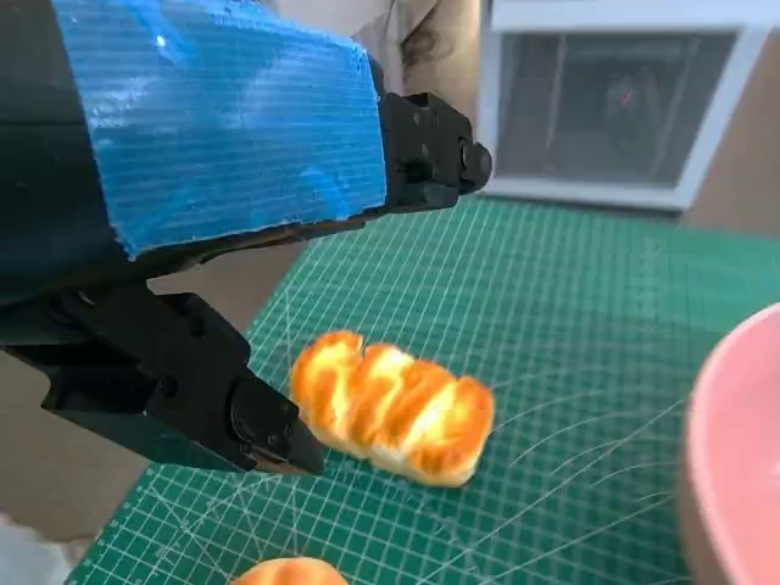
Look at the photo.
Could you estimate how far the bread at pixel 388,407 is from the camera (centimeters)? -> Somewhere near 23.9cm.
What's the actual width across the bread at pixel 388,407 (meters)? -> roughly 0.057m
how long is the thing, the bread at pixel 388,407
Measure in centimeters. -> Around 10.9cm long.
